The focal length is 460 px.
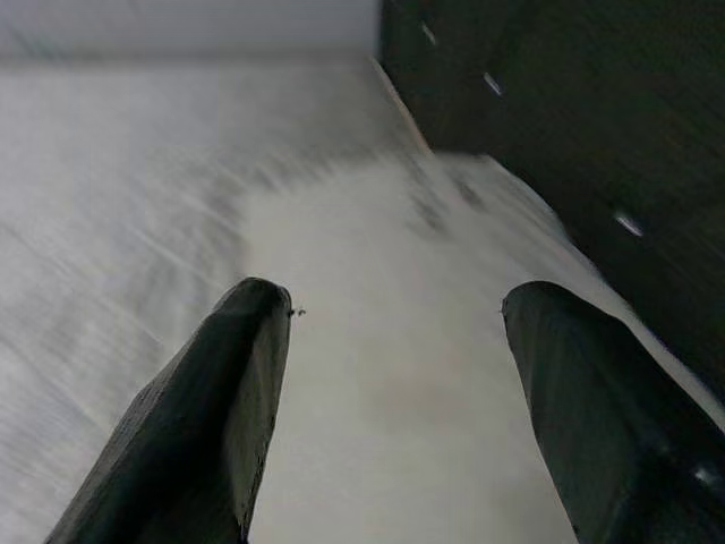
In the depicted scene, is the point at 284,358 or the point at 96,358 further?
the point at 96,358

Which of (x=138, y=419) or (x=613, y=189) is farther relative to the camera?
(x=613, y=189)

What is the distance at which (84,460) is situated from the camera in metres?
0.38

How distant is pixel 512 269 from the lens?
0.956 ft

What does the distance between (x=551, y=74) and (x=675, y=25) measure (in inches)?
5.41

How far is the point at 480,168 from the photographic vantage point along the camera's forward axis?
1.305 feet

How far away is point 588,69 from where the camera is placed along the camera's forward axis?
0.37m

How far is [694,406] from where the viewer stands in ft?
0.20

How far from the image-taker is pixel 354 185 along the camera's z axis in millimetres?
394

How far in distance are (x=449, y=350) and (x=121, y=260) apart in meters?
0.46

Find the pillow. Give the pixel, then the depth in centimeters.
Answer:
[386,340], 26.5 centimeters

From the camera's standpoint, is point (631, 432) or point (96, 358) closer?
point (631, 432)

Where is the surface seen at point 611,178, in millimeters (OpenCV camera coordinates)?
(192, -69, 359)

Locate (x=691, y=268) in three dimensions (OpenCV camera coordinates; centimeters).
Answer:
(20.9, 0.1, 29.5)

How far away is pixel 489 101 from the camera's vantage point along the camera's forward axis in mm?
547

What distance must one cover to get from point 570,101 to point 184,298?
43.4 cm

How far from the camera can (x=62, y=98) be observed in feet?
2.94

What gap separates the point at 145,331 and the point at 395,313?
0.32 metres
